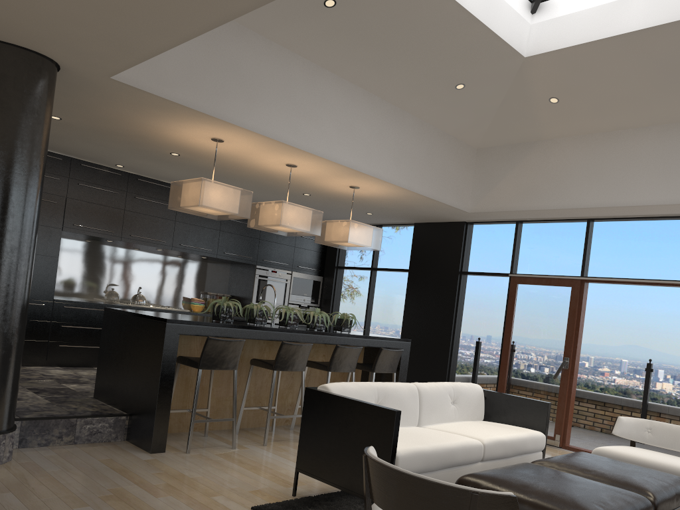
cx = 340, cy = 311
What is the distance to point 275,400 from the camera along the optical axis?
590 cm

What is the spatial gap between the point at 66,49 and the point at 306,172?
296 cm

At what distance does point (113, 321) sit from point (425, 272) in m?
4.63

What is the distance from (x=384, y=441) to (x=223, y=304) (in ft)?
7.84

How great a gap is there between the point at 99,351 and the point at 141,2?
333 cm

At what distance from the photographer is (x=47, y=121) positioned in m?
3.98

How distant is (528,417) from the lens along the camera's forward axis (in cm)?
494

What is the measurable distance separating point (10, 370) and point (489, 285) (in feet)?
19.0

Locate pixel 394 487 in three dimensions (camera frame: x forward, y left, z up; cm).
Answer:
(243, -22, -73)

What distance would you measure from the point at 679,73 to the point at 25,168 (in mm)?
5395

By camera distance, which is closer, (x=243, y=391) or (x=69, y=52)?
(x=69, y=52)

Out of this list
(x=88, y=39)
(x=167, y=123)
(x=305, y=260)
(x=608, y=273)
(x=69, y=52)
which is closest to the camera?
(x=88, y=39)

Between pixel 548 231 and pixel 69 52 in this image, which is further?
pixel 548 231

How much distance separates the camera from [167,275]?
8700 mm

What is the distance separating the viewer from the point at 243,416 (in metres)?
5.92

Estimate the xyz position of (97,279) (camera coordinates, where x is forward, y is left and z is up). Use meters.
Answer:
(7.98, 3.30, 0.43)

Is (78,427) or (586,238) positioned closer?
(78,427)

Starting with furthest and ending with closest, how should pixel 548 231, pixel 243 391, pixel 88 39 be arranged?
pixel 548 231 → pixel 243 391 → pixel 88 39

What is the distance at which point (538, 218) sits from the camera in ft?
24.2

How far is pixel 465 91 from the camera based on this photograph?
6.14m

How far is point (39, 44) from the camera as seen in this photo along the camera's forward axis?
3.70m

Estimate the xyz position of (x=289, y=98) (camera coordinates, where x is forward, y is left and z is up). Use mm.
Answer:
(5290, 452, 1918)

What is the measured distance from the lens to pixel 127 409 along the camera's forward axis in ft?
16.2
